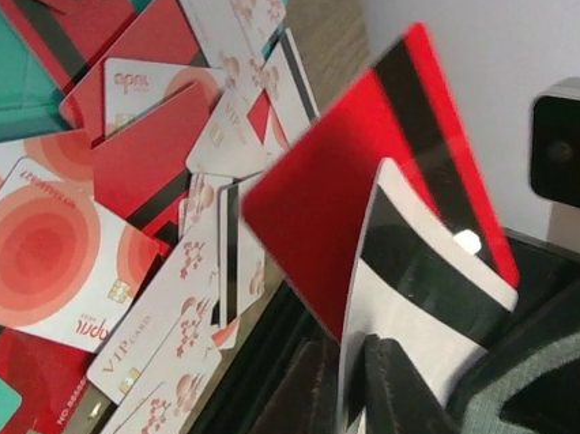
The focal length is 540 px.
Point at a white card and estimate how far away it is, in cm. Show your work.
Location: (51, 267)
Endpoints: (11, 327), (95, 202)
Size in pixels = √((95 − 11)² + (327 − 202)²) = 151 px
Real size ≈ 5.4 cm
Distance from the camera = focal length × real size ÷ size in pixels = 540 × 5.4 ÷ 151 = 19.3 cm
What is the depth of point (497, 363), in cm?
13.8
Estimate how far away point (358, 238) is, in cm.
10.2
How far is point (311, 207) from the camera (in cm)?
9.5
